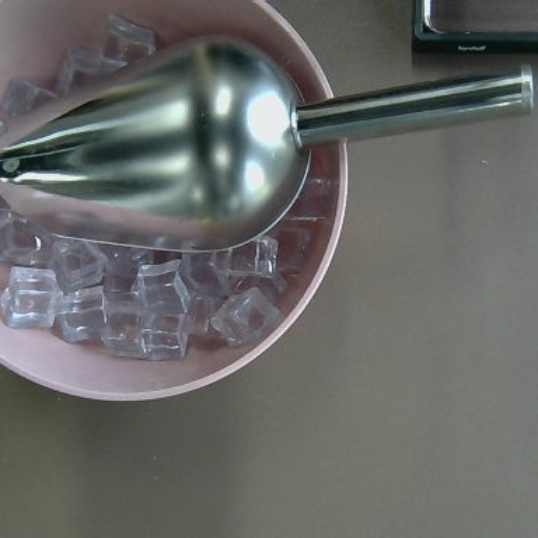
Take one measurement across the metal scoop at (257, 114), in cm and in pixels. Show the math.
Real span ≈ 7.3 cm
Opposite edges: (223, 40), (295, 198)
Span in pixels = √((295 − 223)² + (198 − 40)²) = 174 px
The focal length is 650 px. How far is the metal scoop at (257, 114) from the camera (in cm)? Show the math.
Distance = focal length × real span / span in pixels = 650 × 7.3 / 174 = 27.3 cm
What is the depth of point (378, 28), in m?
0.383
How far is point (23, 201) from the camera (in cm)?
30.6
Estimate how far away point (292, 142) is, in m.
0.273
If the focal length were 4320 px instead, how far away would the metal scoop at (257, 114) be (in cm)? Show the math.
Distance = focal length × real span / span in pixels = 4320 × 7.3 / 174 = 181.2 cm
